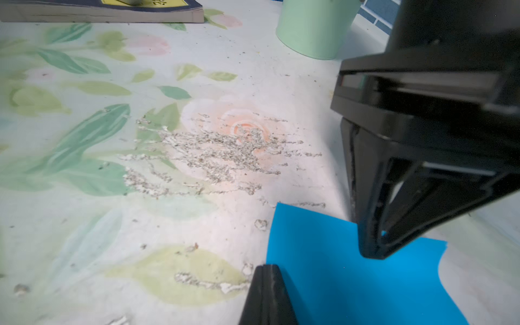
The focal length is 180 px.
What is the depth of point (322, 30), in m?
0.24
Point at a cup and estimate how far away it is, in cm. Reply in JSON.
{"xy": [309, 34], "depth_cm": 24.9}
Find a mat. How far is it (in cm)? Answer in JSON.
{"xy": [84, 225], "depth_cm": 9.4}
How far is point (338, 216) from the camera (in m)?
0.13
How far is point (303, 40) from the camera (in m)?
0.26
